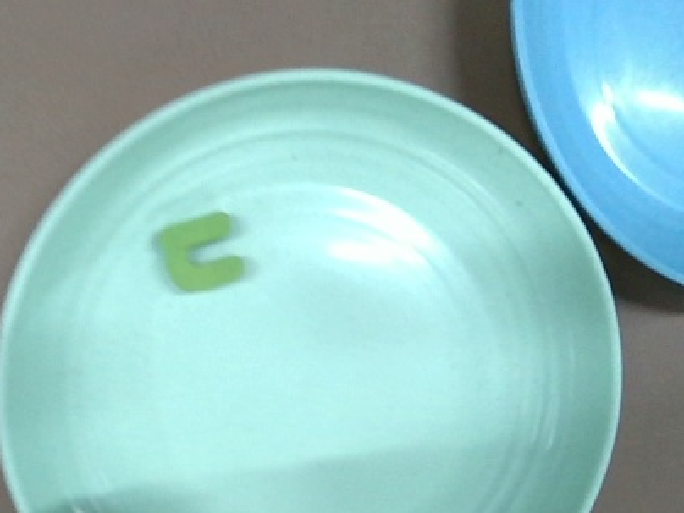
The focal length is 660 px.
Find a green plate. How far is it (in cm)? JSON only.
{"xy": [308, 314], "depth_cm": 22.5}
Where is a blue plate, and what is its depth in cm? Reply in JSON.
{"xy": [654, 46], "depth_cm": 22.3}
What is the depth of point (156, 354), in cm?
22.3
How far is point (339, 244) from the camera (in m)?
0.223
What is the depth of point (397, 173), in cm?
21.3
